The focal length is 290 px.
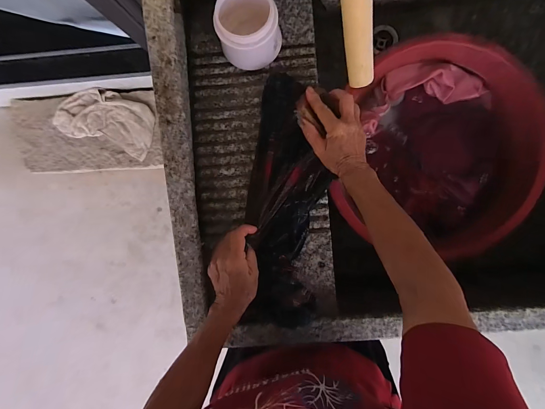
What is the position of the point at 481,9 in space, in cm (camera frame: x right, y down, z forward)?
(41.1, -38.3, 56.4)

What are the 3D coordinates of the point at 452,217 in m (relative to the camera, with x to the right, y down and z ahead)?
(0.344, 0.025, 0.544)

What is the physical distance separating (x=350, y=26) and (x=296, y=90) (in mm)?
264

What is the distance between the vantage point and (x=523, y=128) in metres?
0.486

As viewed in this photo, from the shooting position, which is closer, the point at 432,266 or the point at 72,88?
the point at 432,266

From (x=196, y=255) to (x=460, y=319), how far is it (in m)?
0.346

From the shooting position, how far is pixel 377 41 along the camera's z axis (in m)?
0.603

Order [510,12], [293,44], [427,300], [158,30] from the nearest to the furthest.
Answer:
[427,300] < [158,30] < [293,44] < [510,12]

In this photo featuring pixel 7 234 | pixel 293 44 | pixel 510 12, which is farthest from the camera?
pixel 7 234

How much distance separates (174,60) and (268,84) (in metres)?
0.144

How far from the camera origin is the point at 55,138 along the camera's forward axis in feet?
3.656

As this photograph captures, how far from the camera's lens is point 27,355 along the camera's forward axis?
141.8cm

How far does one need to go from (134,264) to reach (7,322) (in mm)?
671

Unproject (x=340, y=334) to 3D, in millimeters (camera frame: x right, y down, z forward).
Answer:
(105, 199, 442)

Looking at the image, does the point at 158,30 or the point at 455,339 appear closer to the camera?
the point at 455,339

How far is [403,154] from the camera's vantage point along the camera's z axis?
0.551m

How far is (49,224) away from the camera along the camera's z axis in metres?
1.395

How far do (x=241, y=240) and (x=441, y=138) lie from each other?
1.390ft

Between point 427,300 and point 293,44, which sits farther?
point 293,44

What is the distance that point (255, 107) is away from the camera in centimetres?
50.1

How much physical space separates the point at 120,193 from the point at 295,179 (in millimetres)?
1038

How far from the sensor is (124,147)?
1.098 metres

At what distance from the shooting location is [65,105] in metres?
1.070
